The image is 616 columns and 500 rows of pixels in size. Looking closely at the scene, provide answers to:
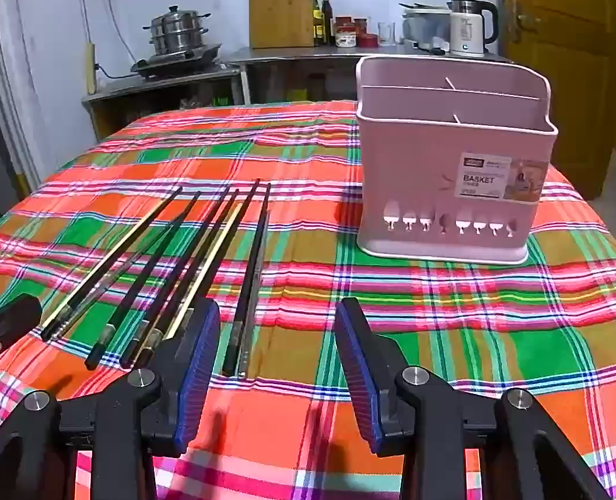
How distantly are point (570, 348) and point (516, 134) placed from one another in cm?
14.2

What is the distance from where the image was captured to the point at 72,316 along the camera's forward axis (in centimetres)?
23.4

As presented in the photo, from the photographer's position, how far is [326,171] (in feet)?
1.299

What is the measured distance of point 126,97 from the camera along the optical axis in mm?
1399

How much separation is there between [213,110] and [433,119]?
1.819 feet

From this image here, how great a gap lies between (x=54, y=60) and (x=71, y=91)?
0.169 meters

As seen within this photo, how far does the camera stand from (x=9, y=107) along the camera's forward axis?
93.9 centimetres

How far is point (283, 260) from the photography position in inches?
11.00

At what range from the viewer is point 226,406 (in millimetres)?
176

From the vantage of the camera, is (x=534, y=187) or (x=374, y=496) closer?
(x=374, y=496)

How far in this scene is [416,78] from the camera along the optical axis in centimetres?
27.1

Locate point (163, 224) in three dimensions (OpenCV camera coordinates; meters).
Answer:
(-0.142, -0.024, 0.333)

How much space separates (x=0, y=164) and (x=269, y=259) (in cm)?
197.0

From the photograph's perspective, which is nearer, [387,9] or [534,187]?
[534,187]

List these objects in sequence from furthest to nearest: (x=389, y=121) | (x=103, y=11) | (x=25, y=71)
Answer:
(x=103, y=11), (x=25, y=71), (x=389, y=121)

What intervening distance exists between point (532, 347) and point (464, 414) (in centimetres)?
15.9

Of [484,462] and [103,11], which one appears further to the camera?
[103,11]

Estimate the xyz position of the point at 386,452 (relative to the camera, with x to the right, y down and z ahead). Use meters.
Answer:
(0.018, 0.044, 0.067)

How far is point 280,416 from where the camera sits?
171 mm

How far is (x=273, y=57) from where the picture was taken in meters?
1.193

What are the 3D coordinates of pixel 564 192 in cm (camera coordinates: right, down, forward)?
(28.3, -5.4, 31.6)

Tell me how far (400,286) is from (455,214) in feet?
0.214

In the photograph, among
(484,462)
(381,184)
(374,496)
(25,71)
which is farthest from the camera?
(25,71)
